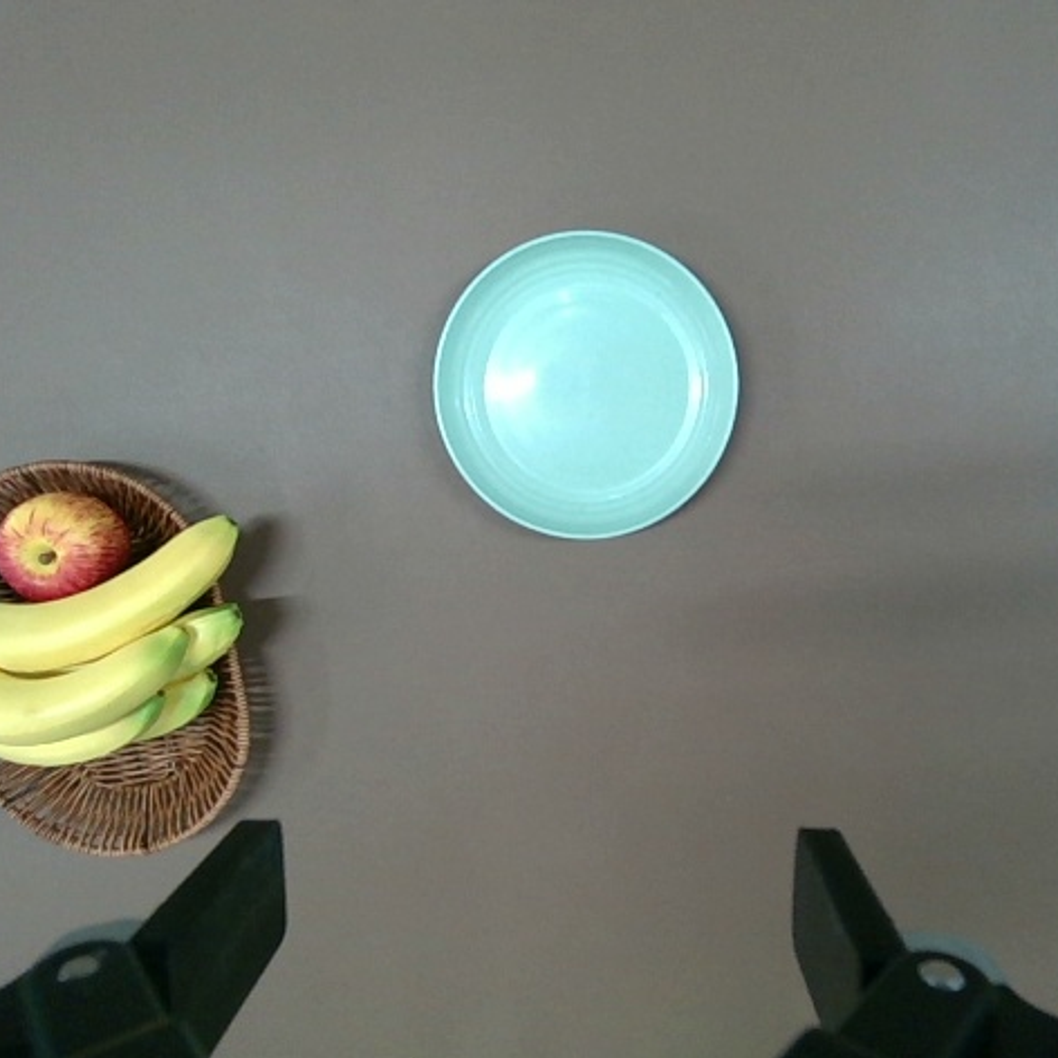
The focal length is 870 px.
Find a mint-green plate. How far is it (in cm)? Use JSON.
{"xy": [586, 370], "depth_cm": 58.4}
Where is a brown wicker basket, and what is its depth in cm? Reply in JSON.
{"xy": [133, 801], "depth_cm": 62.2}
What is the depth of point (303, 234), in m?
0.578
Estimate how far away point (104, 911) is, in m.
0.650
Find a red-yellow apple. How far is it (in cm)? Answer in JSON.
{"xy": [59, 543], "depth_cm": 53.9}
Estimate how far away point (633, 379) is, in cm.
58.4
